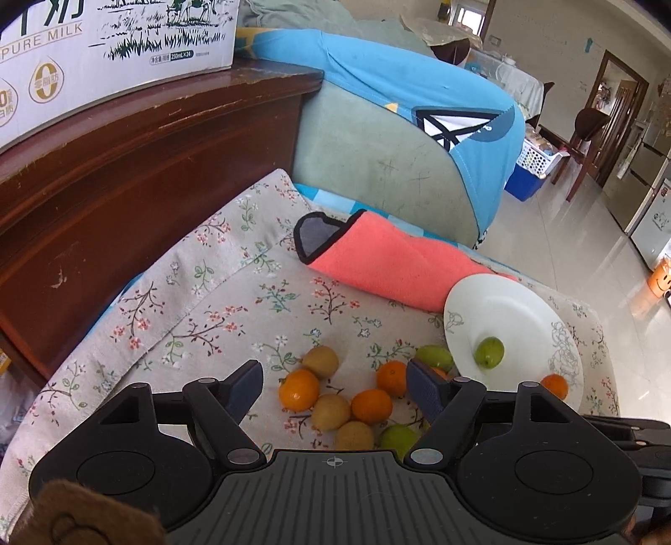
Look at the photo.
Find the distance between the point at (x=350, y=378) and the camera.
0.256 m.
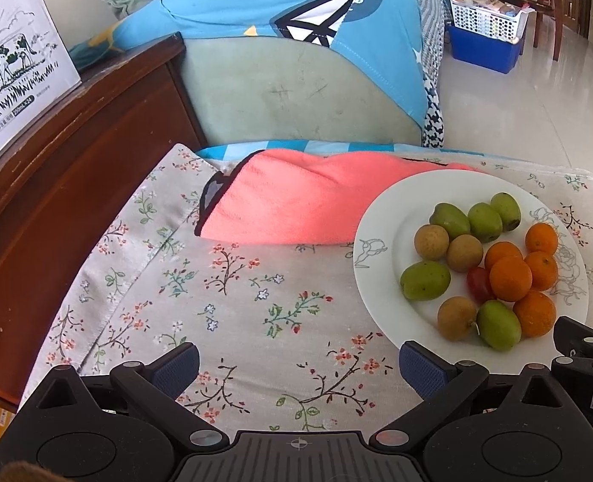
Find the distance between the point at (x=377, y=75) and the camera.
0.314 m.
